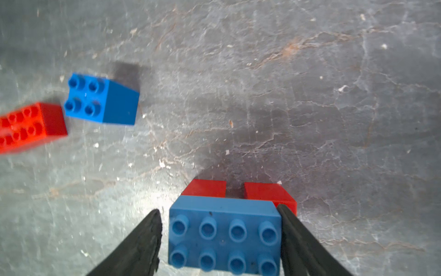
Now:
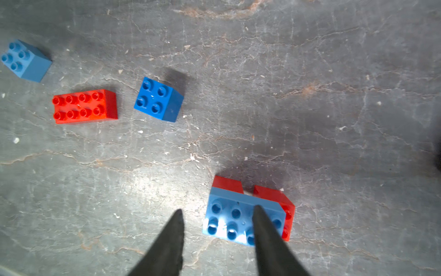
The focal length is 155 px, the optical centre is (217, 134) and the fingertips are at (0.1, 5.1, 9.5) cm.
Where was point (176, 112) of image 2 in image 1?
[133, 113]
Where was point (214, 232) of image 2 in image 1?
[182, 260]
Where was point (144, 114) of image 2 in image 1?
[96, 124]
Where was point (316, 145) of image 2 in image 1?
[313, 118]
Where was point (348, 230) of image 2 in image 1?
[376, 219]
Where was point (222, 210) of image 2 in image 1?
[189, 228]
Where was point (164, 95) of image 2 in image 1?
[97, 91]
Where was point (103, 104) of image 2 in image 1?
[39, 120]
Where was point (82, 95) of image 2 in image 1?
[12, 115]
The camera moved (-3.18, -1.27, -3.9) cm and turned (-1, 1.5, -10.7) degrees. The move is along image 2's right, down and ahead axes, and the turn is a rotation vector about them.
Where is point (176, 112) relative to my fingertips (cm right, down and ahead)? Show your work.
Same point in image 1: (133, 113)
Lens distortion: small
Without the rotation = (133, 113) rotated by (1, -1.5, 10.7) degrees = (133, 94)
Shift in x = 133 - 176 = -43 px
Pixels from centre = 133 - 217 = -84 px
Depth = (focal length · move right - pixels from centre · move ahead) / shift = (155 · (-3.18) - (-84) · (-3.9)) / (-43) = (-492.9 - 327.6) / (-43) = -820.5 / (-43) = 19.1 cm
Right of the camera ≈ -5.0 cm
Down from the camera ≈ -2.4 cm
From the fingertips = (right, down, depth) - fingertips = (-5.0, -2.4, 19.1) - (0.1, 5.1, 9.5) = (-5.1, -7.5, 9.6) cm
Between the fingers? no
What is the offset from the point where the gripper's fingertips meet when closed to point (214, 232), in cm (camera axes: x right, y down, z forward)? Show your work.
Same point in image 1: (182, 260)
Lens distortion: small
Without the rotation = (182, 260) rotated by (1, -1.5, 10.7) degrees = (156, 248)
Shift in x = 156 - 214 = -58 px
Pixels from centre = 156 - 217 = -61 px
Depth = (focal length · move right - pixels from centre · move ahead) / shift = (155 · (-3.18) - (-61) · (-3.9)) / (-58) = (-492.9 - 237.9) / (-58) = -730.8 / (-58) = 12.6 cm
Right of the camera ≈ -0.2 cm
Down from the camera ≈ 7.5 cm
From the fingertips = (right, down, depth) - fingertips = (-0.2, 7.5, 12.6) - (0.1, 5.1, 9.5) = (-0.3, 2.4, 3.1) cm
Between the fingers? no
